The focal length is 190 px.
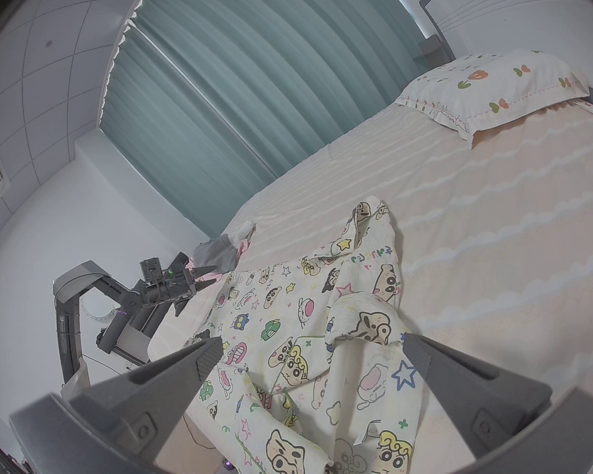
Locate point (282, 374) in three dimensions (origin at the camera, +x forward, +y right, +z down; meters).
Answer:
(0.197, -0.019, 0.167)

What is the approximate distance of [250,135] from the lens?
157.2 centimetres

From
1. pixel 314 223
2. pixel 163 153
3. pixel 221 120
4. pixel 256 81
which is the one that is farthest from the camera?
pixel 163 153

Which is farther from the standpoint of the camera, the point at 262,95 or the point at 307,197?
the point at 262,95

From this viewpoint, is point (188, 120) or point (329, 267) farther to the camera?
point (188, 120)

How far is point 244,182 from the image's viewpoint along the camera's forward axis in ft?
6.297

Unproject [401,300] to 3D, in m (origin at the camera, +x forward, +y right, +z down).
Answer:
(0.190, 0.120, 0.071)

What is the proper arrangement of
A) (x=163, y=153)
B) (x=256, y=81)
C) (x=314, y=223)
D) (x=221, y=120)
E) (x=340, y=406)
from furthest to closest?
(x=163, y=153), (x=221, y=120), (x=256, y=81), (x=314, y=223), (x=340, y=406)

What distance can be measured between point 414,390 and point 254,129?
1833mm

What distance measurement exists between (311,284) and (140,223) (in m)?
2.844

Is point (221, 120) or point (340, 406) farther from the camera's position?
point (221, 120)

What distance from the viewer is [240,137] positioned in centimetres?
160.4

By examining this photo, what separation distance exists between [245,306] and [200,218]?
2.513m

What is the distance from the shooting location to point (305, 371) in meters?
0.188

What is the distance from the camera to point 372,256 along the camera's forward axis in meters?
0.231

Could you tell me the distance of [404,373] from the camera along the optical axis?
125 mm

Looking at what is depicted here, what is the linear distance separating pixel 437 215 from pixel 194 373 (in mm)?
301

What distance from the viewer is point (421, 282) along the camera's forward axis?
7.23 inches

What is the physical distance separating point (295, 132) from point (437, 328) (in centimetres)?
163.4

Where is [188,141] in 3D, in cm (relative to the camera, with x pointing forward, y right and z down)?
(172.5, -114.1, -100.9)

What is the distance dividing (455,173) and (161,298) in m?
0.715

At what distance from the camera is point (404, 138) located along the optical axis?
459 mm

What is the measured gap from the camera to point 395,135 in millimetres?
521
